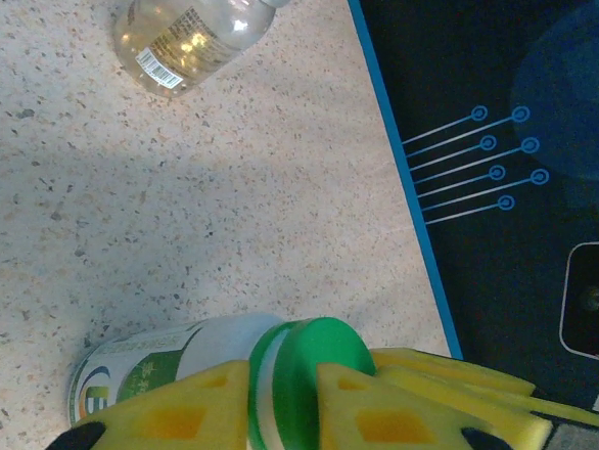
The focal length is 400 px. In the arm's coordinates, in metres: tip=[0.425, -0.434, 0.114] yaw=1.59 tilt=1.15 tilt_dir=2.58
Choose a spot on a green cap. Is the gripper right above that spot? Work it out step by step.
Green cap: at (306, 388)
Spot straight below the gripper: (280, 385)
Error right in the image ≈ 0.002 m
Error up in the image ≈ -0.001 m
Image right, in the arm's axes = (cos(yaw), sin(yaw)) = (cos(1.59), sin(1.59)) = (-0.019, 1.000)
Image up, in the arm's axes = (-sin(yaw), cos(yaw)) = (-1.000, -0.019)
Move = error right · image right + error up · image up = 0.002 · (-0.019, 1.000) + (-0.001) · (-1.000, -0.019) = (0.001, 0.002) m
New position = tip + move = (0.425, -0.434) + (0.001, 0.002) = (0.426, -0.432) m
Length of the move = √(0.001² + 0.002²) = 0.002 m
Lined up (within 0.02 m)? 0.002 < 0.02, so yes
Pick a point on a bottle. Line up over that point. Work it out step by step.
Bottle: at (142, 367)
Spot straight below the gripper: (280, 385)
Error right in the image ≈ -0.005 m
Error up in the image ≈ 0.006 m
Image right, in the arm's axes = (cos(yaw), sin(yaw)) = (cos(1.59), sin(1.59)) = (-0.019, 1.000)
Image up, in the arm's axes = (-sin(yaw), cos(yaw)) = (-1.000, -0.019)
Move = error right · image right + error up · image up = -0.005 · (-0.019, 1.000) + 0.006 · (-1.000, -0.019) = (-0.006, -0.005) m
New position = tip + move = (0.425, -0.434) + (-0.006, -0.005) = (0.419, -0.439) m
Length of the move = √((-0.006)² + (-0.005)²) = 0.008 m
Lined up to begin with (within 0.02 m)? 0.008 < 0.02, so yes
